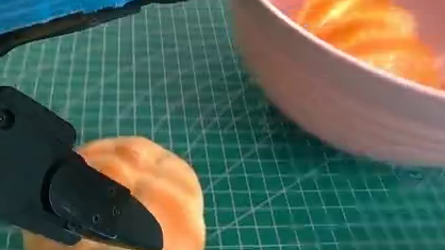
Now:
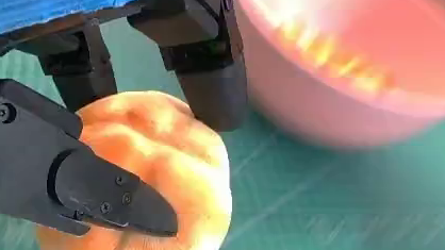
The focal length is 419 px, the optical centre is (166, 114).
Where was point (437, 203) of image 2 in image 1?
out of view
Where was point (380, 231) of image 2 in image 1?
out of view
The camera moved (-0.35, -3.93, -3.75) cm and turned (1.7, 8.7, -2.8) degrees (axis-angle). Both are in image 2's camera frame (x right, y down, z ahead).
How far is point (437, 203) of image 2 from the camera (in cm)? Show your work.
In image 1: out of view, so can't triangulate
Depth by eye ≈ 34.4 cm
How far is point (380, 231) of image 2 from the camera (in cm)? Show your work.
In image 1: out of view, so can't triangulate
Depth by eye ≈ 30.8 cm
